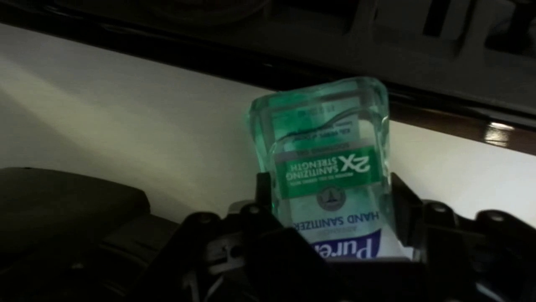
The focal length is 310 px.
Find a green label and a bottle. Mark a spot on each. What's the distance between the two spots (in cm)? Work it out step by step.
Green label: pixel (343, 169), depth ≈ 14.5 cm
Bottle: pixel (319, 125), depth ≈ 14.6 cm
Difference across the image ≈ 2.4 cm
Depth difference = 14.6 - 14.5 = 0.1 cm
Straight-line distance = √(difference across the image² + depth difference²) = √(2.4² + 0.1²) = 2.4 cm
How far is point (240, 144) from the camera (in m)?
0.192
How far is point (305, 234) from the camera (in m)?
0.148
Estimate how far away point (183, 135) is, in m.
0.195
